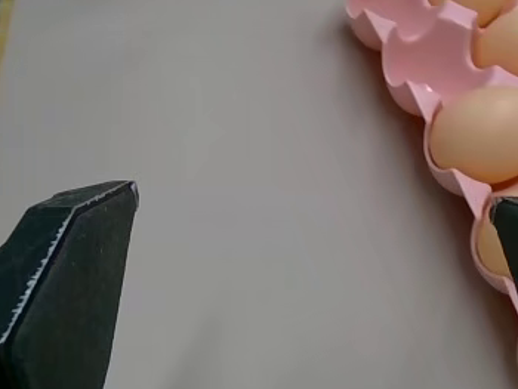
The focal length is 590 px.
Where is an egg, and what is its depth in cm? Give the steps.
Position in the image: (489, 135)
Edges: (474, 178), (505, 87)
Size in the image = √((505 - 474)² + (178 - 87)²) = 96 px
True size ≈ 4.0 cm
Depth = focal length × true size / size in the image = 590 × 4.0 / 96 = 24.6 cm
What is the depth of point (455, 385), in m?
0.212
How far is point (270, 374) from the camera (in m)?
0.199
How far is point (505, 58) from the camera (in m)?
0.262
